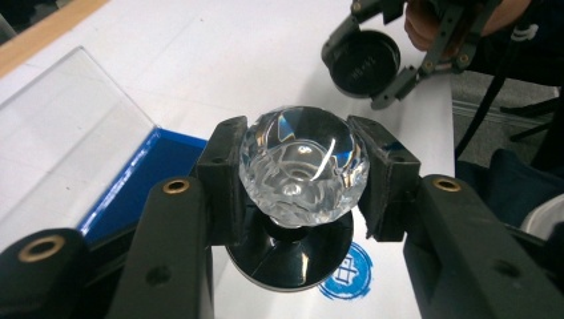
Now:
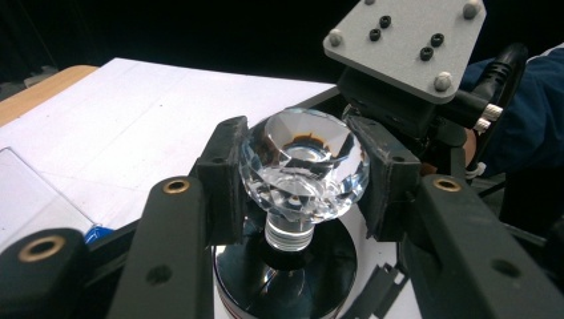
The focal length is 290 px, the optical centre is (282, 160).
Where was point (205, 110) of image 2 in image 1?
[245, 26]
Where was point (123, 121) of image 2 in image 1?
[166, 35]
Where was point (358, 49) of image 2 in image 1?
out of view
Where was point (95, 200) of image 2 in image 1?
[151, 107]
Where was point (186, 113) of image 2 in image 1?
[227, 28]
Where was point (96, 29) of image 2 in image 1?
out of view
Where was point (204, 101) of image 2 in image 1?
[244, 16]
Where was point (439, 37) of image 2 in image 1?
out of view
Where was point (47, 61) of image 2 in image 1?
out of view
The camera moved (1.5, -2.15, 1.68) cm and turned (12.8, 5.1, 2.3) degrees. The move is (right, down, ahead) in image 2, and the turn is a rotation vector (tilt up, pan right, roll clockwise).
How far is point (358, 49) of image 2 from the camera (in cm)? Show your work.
Same point in image 1: out of view, so can't triangulate
Depth by eye ≈ 11.8 cm
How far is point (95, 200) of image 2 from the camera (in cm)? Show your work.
Same point in image 1: (151, 107)
Lens distortion: small
Without the rotation = (151, 107) rotated by (-12.8, -5.1, -2.3) degrees = (120, 177)
Disparity in x = 120 - 95 = 25 px
Pixels from centre = 120 - 282 = -162 px
Depth = (focal length · move right - pixels from centre · move ahead) / disparity = (290 · 1.5 - (-162) · 1.68) / 25 = (435 - (-272.16)) / 25 = 707.16 / 25 = 28.3 cm
